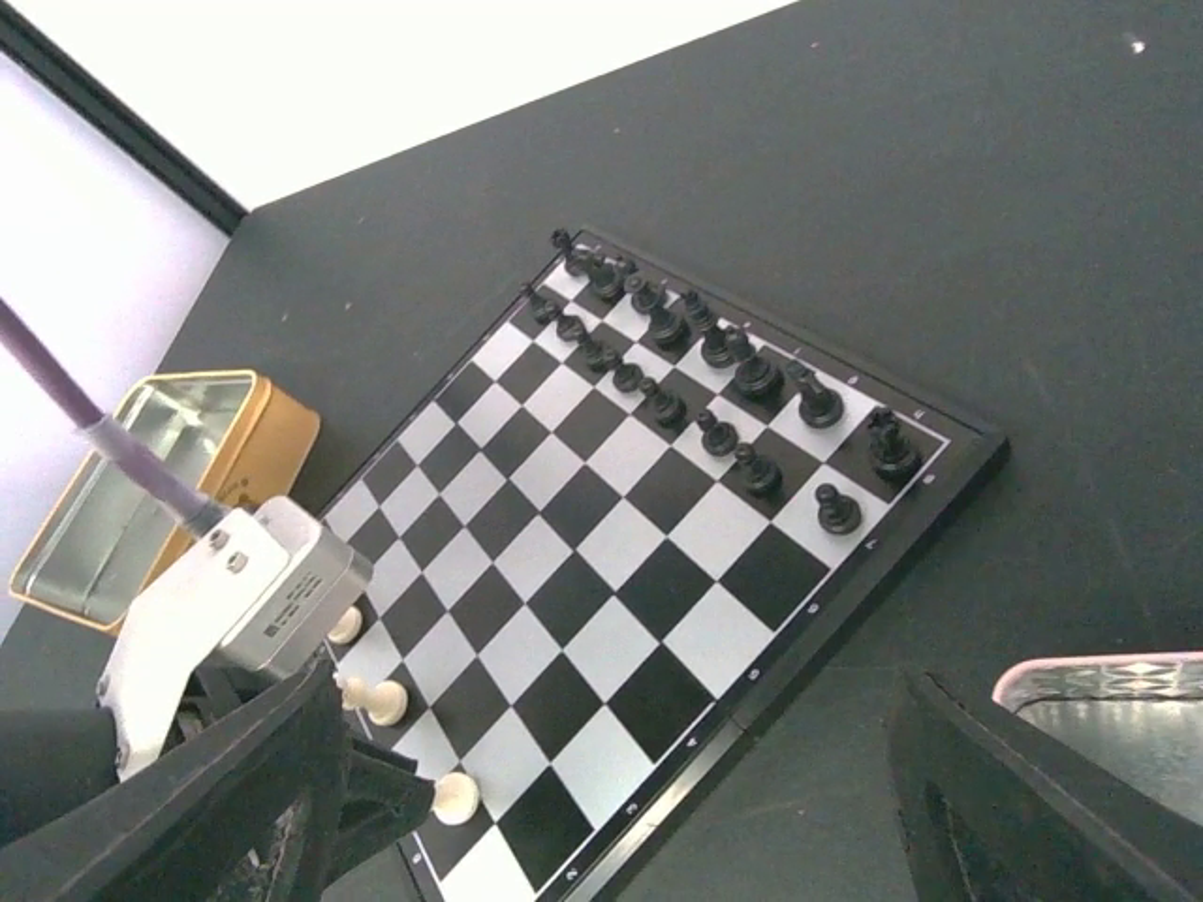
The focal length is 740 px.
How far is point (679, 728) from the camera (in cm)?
26.5
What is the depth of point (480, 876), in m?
0.28
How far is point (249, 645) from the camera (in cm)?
18.8
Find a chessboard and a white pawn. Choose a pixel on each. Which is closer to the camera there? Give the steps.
Chessboard: at (624, 527), depth ~ 32.1 cm
White pawn: at (457, 793), depth ~ 29.1 cm
Compare the depths: 29.1 < 32.1
Answer: white pawn
